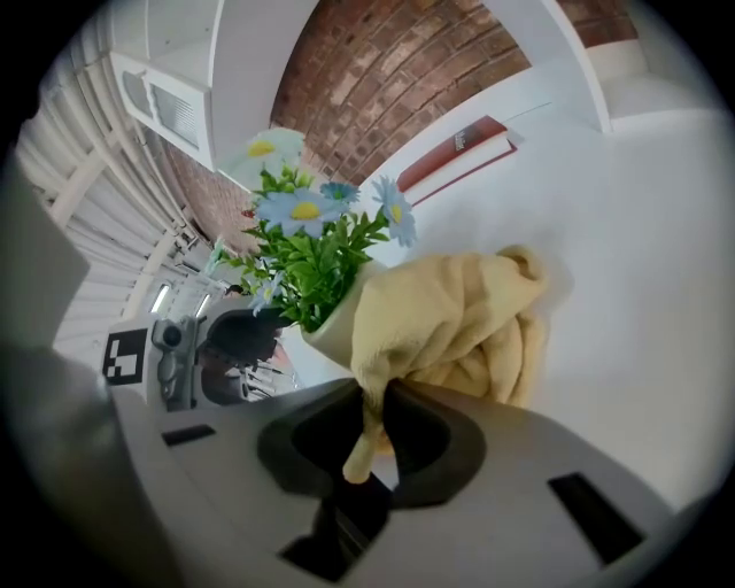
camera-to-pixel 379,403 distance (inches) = 3.7
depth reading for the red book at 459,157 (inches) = 8.3
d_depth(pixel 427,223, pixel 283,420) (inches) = 7.9
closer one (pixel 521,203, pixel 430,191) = pixel 521,203
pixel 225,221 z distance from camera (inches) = 60.7
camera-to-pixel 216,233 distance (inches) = 83.5
